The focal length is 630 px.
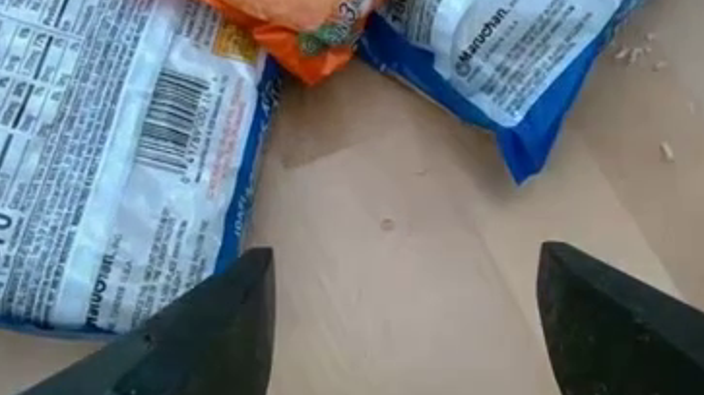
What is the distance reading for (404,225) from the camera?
196 millimetres

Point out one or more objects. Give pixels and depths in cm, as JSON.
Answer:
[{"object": "blue packet", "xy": [22, 144], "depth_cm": 16.4}]

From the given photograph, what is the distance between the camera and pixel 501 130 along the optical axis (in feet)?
0.641

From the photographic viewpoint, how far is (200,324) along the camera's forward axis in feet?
0.244

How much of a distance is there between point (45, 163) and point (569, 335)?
13.7 centimetres

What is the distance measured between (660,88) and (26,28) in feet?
0.668

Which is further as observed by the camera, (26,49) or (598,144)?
(598,144)

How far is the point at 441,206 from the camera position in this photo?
0.651 feet

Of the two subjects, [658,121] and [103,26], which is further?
[658,121]

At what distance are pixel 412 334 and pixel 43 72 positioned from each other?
12.7cm

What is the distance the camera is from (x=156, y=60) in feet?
0.590

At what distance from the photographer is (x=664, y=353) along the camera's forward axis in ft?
0.232

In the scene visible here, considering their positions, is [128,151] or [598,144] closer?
[128,151]

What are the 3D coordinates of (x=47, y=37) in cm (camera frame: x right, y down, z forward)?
(-8.6, -4.5, 17.4)

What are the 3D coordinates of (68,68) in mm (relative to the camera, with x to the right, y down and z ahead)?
(-79, -36, 173)

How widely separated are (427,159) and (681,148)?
3.35 inches

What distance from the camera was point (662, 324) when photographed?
74 mm

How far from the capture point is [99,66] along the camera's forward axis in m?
0.176
